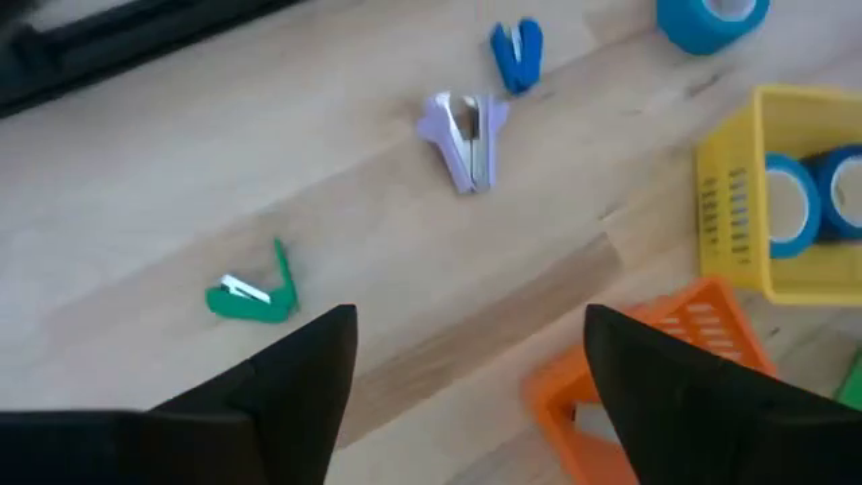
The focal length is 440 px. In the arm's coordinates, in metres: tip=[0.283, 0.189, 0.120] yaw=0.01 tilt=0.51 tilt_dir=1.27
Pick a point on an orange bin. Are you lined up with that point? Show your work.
Orange bin: at (698, 315)
Spot straight below the gripper: (413, 313)
Offset right in the image ≈ 0.141 m
Offset up in the image ≈ -0.001 m
Image right, in the arm's axes = (cos(yaw), sin(yaw)) = (cos(0.01), sin(0.01)) = (1.000, 0.010)
Image up, in the arm's axes = (-sin(yaw), cos(yaw)) = (-0.010, 1.000)
Move = offset right * image right + offset up * image up = 0.141 * (1.000, 0.010) + (-0.001) * (-0.010, 1.000) = (0.141, 0.000) m
New position = tip + move = (0.283, 0.189) + (0.141, 0.000) = (0.424, 0.189) m
Length of the move = sqrt(0.141^2 + 0.000^2) = 0.141 m
Lined up (within 0.02 m)? 0.141 >= 0.02, so no
